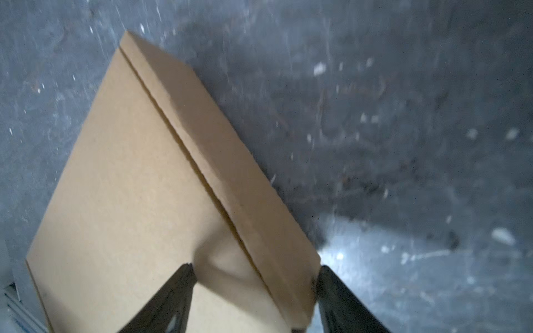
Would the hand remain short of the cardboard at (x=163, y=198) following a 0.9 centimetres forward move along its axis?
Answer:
Yes
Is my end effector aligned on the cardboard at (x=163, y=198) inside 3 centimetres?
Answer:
No
